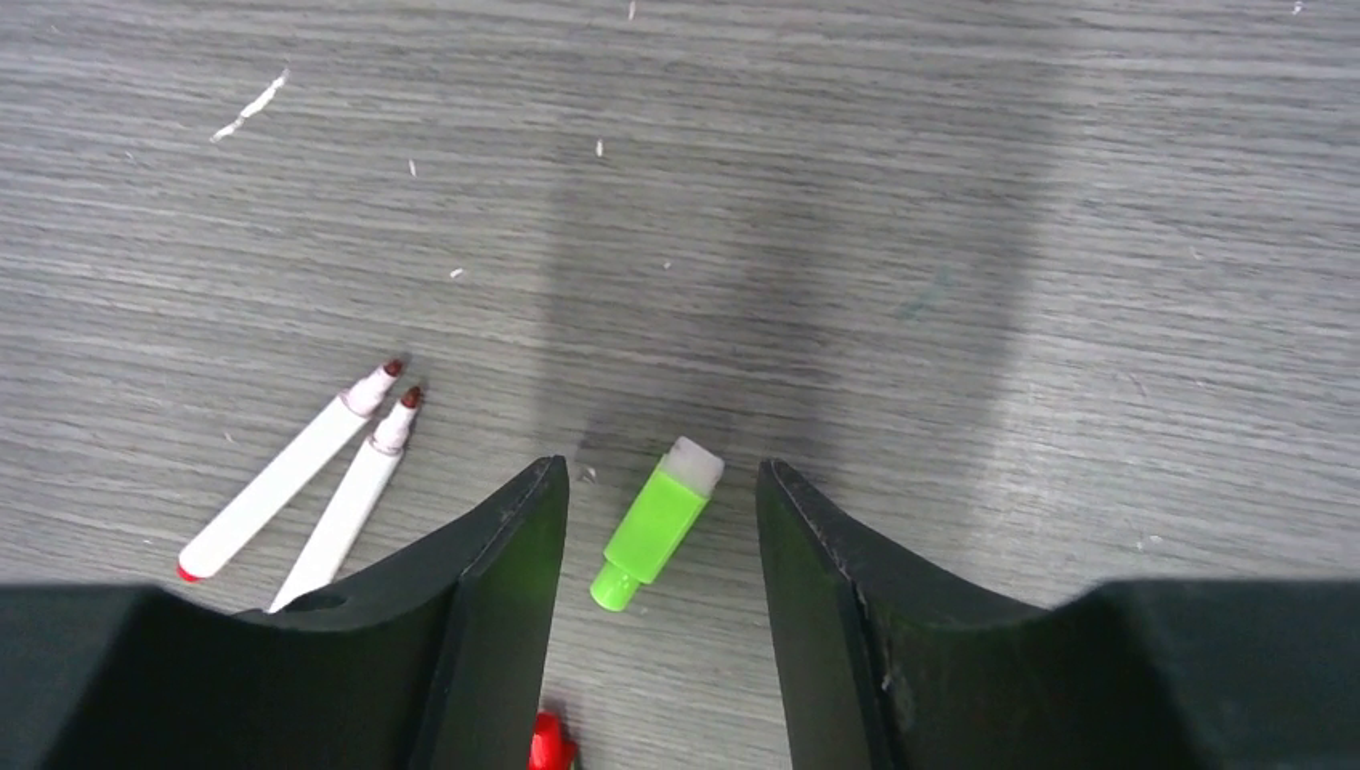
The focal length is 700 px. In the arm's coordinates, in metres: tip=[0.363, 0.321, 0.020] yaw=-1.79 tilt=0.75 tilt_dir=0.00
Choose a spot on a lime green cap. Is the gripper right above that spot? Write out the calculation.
Lime green cap: at (655, 530)
Where the gripper would land: (657, 477)
Error right in the picture ≈ 0.000 m
Error up in the picture ≈ -0.009 m
Picture right, in the arm's axes = (cos(yaw), sin(yaw)) = (cos(-1.79), sin(-1.79)) = (-0.217, -0.976)
Picture up, in the arm's axes = (-sin(yaw), cos(yaw)) = (0.976, -0.217)
Move = error right × picture right + error up × picture up = 0.000 × (-0.217, -0.976) + (-0.009) × (0.976, -0.217) = (-0.009, 0.002) m
Goal = tip + move = (0.363, 0.321) + (-0.009, 0.002) = (0.354, 0.323) m
Distance to move = √((-0.009)² + 0.002²) = 0.009 m
Lined up (within 0.02 m)? 0.009 < 0.02, so yes
